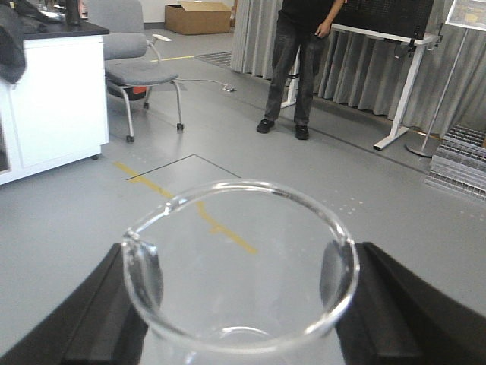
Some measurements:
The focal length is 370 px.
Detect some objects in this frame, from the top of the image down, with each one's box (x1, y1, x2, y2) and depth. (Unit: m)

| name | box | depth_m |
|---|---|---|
| gray office chair | [84, 0, 184, 143] | 2.683 |
| gray curtain | [231, 0, 486, 135] | 3.638 |
| metal sign stand | [406, 0, 486, 157] | 2.581 |
| white metal stand | [282, 24, 438, 151] | 3.183 |
| white metal stand | [406, 28, 469, 157] | 3.042 |
| white cabinet | [0, 35, 109, 184] | 2.037 |
| metal step platform | [425, 125, 486, 203] | 2.620 |

